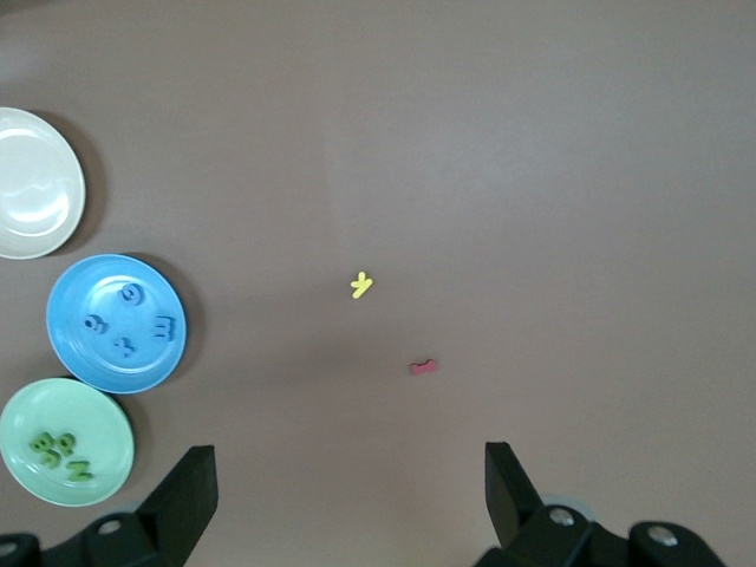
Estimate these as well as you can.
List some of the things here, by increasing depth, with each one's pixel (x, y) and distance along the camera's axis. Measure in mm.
white plate: [43, 187], 623 mm
blue plate: [115, 323], 647 mm
green plate: [66, 442], 677 mm

